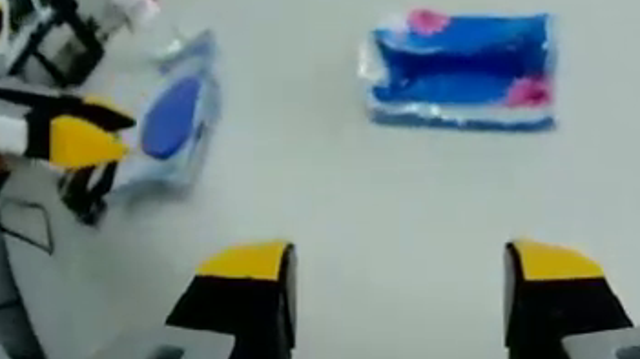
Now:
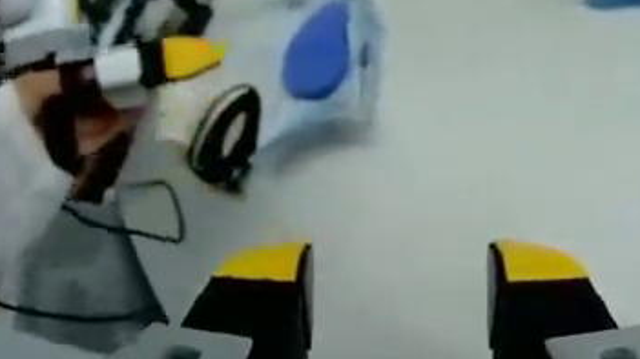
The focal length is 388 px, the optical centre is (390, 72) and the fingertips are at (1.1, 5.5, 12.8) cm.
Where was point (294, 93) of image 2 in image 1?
[145, 150]
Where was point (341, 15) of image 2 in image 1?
[194, 91]
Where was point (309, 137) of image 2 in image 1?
[146, 190]
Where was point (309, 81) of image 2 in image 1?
[157, 142]
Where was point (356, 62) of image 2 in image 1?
[193, 134]
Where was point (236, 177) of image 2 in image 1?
[93, 211]
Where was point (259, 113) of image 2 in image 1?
[118, 161]
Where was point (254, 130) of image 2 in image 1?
[112, 173]
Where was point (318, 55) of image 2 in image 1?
[169, 122]
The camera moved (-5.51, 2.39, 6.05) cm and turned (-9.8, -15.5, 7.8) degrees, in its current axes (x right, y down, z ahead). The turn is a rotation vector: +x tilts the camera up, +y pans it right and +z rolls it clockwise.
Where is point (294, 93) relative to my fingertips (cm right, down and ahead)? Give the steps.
Match in image 1: (145, 150)
Lens distortion: too large to triangulate
Depth by eye ≈ 32.7 cm
Right of the camera ≈ -8.3 cm
Down from the camera ≈ 1.9 cm
Offset = (right, down, depth) - fingertips = (-8.3, 1.9, 32.7) - (1.1, 5.5, 12.8) = (-9.4, -3.6, 19.9) cm
Is that point where the fingertips would close? no
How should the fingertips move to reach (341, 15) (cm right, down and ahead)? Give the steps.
Match in image 1: (194, 91)
Lens distortion: too large to triangulate
Depth by eye ≈ 34.5 cm
Right of the camera = (x - centre x) · depth / focal length = (341 - 390) · 34.5 / 388 = -4.4 cm
Down from the camera = (y - centre y) · depth / focal length = (15 - 72) · 34.5 / 388 = -5.1 cm
Offset = (right, down, depth) - fingertips = (-4.4, -5.1, 34.5) - (1.1, 5.5, 12.8) = (-5.5, -10.6, 21.7) cm
Is that point where the fingertips would close? no
